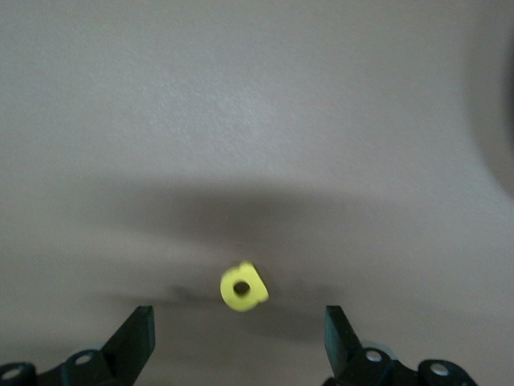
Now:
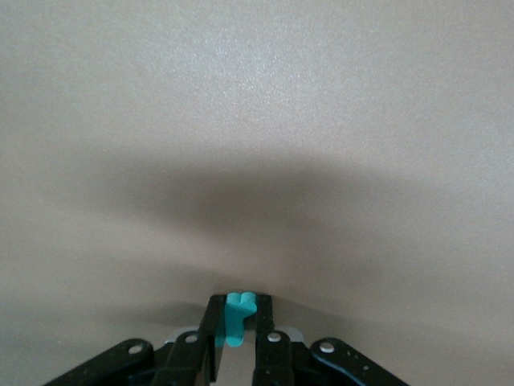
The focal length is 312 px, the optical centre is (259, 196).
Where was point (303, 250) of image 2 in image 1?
[192, 348]
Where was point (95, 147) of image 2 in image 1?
[22, 288]
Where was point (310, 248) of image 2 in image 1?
[197, 346]
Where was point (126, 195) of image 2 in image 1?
[49, 320]
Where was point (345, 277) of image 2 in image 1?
[227, 365]
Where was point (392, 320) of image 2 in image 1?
out of view
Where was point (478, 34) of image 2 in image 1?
[297, 188]
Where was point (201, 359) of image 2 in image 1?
on the gripper
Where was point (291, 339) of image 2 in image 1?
on the gripper
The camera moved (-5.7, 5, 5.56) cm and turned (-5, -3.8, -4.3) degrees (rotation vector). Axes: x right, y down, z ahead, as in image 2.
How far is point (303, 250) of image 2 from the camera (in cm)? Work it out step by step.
In image 1: (192, 348)
Lens distortion: small
Corrected for the turn = (192, 348) rotated by (5, 3.8, 4.3) degrees = (206, 310)
Shift in x = 206 - 303 = -97 px
Pixels from centre = 206 - 259 = -53 px
Depth = (focal length × move right - pixels from centre × move ahead) / shift = (312 × (-5.7) - (-53) × 5.56) / (-97) = (-1778.4 - (-294.68)) / (-97) = -1483.72 / (-97) = 15.3 cm
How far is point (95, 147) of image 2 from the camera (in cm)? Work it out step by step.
In image 1: (22, 288)
Lens distortion: small
Corrected for the turn = (22, 288) rotated by (5, 3.8, 4.3) degrees = (52, 240)
Shift in y = 240 - 147 = 93 px
Pixels from centre = 240 - 196 = 44 px
Depth = (focal length × move down - pixels from centre × move ahead) / shift = (312 × 5 - 44 × 5.56) / 93 = (1560 - 244.64) / 93 = 1315.36 / 93 = 14.1 cm
